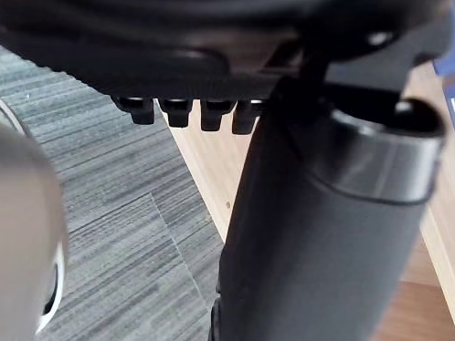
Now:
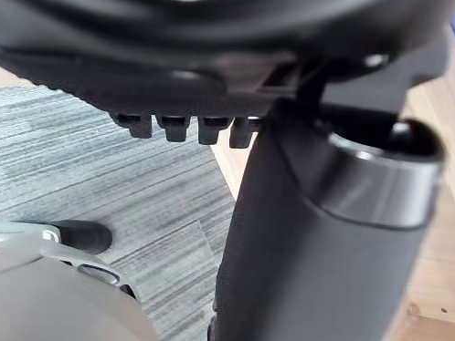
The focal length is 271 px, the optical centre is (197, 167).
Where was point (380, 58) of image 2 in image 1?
moved
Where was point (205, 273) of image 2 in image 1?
[158, 246]
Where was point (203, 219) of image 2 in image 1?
[155, 191]
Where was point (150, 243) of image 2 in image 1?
[97, 219]
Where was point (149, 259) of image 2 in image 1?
[96, 235]
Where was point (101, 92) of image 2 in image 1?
on the gripper
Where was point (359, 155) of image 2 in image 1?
moved
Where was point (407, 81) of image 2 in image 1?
moved
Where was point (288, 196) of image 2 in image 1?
on the gripper
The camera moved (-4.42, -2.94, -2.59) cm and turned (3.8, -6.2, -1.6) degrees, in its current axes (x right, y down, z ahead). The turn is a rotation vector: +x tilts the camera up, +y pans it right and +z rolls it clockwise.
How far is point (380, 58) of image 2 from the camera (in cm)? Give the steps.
Match in image 1: it moved, so can't triangulate
Estimated depth ~ 4.2 cm
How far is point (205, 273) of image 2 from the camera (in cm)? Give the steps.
Match in image 1: (158, 246)
Lens distortion: small
With the camera's turn undone = (158, 246) rotated by (-3.8, 6.2, 1.6) degrees = (185, 264)
Disparity in x = 185 - 205 = -20 px
Pixels from centre = 185 - 197 = -12 px
Depth = (focal length * move right - pixels from centre * move ahead) / disparity = (271 * (-4.42) - (-12) * (-2.59)) / (-20) = (-1197.82 - 31.08) / (-20) = -1228.9 / (-20) = 61.4 cm
